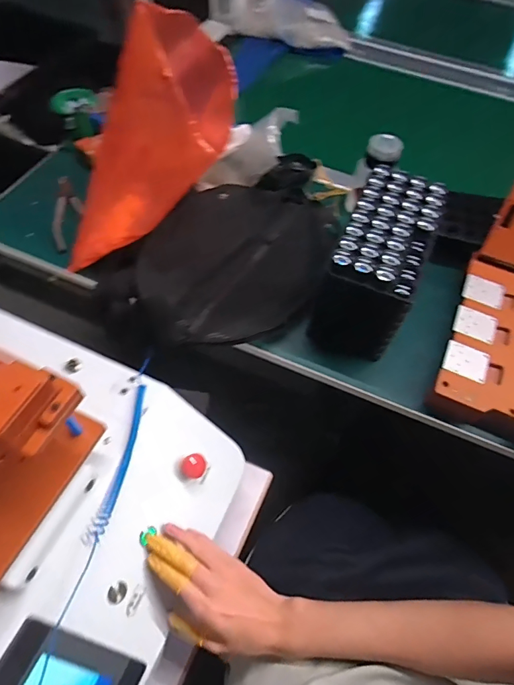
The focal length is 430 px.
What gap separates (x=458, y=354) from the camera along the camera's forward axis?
1.678 ft

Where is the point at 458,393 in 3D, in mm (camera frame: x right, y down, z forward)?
(227, 58, 486)

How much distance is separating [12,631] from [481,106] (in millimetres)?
847

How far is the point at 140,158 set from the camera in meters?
0.488

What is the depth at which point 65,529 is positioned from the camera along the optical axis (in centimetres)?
43.4

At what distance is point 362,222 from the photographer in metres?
0.482

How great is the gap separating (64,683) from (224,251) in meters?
0.509

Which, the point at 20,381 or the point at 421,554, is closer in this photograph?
the point at 20,381

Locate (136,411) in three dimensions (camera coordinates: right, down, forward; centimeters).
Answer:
(-13.8, 7.9, 49.5)

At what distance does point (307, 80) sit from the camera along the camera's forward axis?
1.050 meters

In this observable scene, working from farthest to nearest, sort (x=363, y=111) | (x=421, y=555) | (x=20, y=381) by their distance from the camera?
(x=363, y=111)
(x=421, y=555)
(x=20, y=381)

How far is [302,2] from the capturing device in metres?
0.955

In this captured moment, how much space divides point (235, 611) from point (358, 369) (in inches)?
12.13

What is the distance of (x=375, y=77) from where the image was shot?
34.93 inches

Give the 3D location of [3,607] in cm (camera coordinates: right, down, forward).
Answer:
(-23.4, 24.5, 40.0)

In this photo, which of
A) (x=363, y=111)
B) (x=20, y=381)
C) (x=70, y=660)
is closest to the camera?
(x=20, y=381)

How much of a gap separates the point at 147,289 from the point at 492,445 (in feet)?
1.486

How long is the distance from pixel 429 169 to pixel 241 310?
49.5 cm

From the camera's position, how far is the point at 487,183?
62.3cm

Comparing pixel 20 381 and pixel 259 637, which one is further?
pixel 259 637

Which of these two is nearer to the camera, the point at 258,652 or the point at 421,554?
the point at 258,652

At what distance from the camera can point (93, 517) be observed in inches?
17.81

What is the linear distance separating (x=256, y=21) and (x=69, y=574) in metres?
1.152
